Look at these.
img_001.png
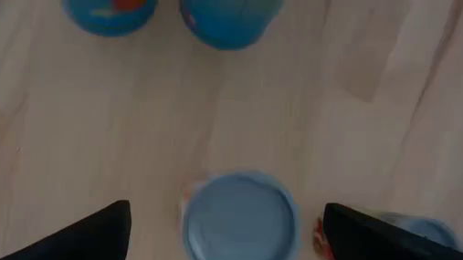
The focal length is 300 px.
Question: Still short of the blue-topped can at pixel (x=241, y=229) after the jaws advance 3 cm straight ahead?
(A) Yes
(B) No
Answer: (A) Yes

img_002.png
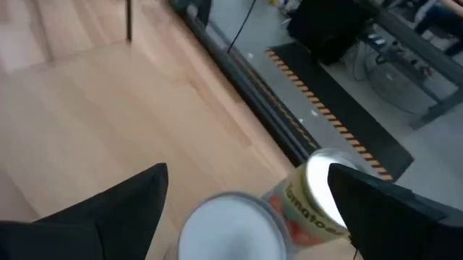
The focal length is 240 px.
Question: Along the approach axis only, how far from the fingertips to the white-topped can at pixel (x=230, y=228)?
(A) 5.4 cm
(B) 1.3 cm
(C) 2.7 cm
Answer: (B) 1.3 cm

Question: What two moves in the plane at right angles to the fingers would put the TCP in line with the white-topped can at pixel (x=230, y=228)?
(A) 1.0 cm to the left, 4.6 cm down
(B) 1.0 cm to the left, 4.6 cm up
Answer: (A) 1.0 cm to the left, 4.6 cm down

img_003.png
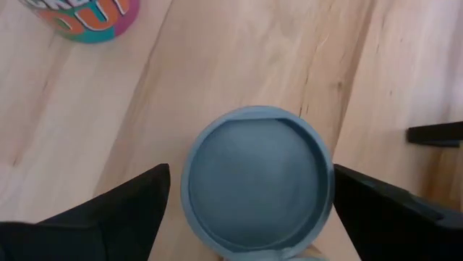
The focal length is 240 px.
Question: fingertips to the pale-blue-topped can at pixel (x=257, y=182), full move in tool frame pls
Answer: 0.1 cm to the right, 0.1 cm down, 0.8 cm back

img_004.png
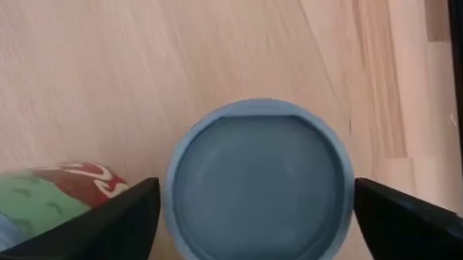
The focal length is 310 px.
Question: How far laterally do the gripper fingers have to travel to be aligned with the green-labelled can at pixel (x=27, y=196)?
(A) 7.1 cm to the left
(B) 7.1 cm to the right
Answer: (A) 7.1 cm to the left

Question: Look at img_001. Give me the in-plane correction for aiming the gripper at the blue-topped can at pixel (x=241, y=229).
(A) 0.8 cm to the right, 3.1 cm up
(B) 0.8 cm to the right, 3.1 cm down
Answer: (B) 0.8 cm to the right, 3.1 cm down

